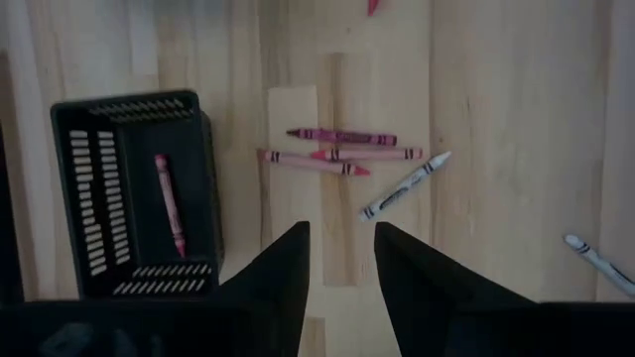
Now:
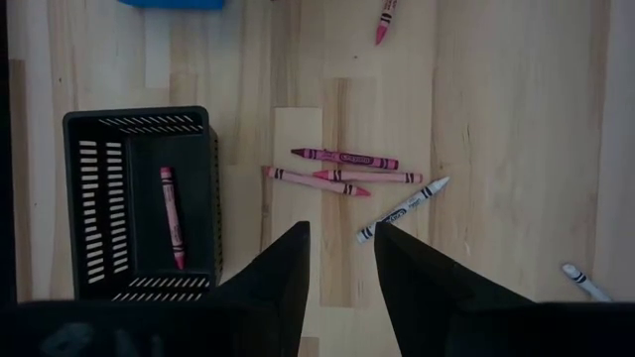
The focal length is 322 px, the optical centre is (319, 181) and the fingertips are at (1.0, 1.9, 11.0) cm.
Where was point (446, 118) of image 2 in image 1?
[445, 90]
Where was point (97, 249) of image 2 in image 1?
[97, 241]
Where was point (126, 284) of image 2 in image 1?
[129, 273]
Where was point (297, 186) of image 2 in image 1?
[295, 168]
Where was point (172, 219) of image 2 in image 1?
[170, 208]
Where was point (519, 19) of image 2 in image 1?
out of view
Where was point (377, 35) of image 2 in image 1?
[369, 4]
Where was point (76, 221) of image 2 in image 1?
[74, 214]
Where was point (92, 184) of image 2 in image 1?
[87, 176]
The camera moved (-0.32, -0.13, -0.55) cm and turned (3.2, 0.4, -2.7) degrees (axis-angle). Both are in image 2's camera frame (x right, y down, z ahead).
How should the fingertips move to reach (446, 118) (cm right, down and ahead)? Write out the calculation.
Same point in image 1: (445, 90)
Lens distortion: small
Without the rotation = (445, 90) rotated by (-3.2, -0.4, 2.7) degrees = (444, 115)
Parallax in y = 115 - 118 = -3 px, too small to triangulate
Depth by eye ≈ 27.0 cm
Right of the camera = (x - centre x) · depth / focal length = (446 - 319) · 27.0 / 322 = 10.6 cm
Down from the camera = (y - centre y) · depth / focal length = (118 - 181) · 27.0 / 322 = -5.3 cm
Offset = (right, down, depth) - fingertips = (10.6, -5.3, 27.0) - (1.0, 1.9, 11.0) = (9.6, -7.2, 16.0) cm
Would closing now pinch that exact spot? no
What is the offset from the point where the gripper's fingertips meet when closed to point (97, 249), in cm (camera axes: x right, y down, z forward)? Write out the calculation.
Same point in image 1: (97, 241)
Lens distortion: small
Without the rotation = (97, 241) rotated by (-3.2, -0.4, 2.7) degrees = (88, 249)
Parallax in x = 88 - 97 = -9 px, too small to triangulate
Depth by eye ≈ 26.0 cm
Right of the camera ≈ -18.1 cm
Down from the camera ≈ 5.6 cm
Offset = (right, down, depth) - fingertips = (-18.1, 5.6, 26.0) - (1.0, 1.9, 11.0) = (-19.1, 3.7, 15.0) cm
Would closing now pinch that exact spot? no
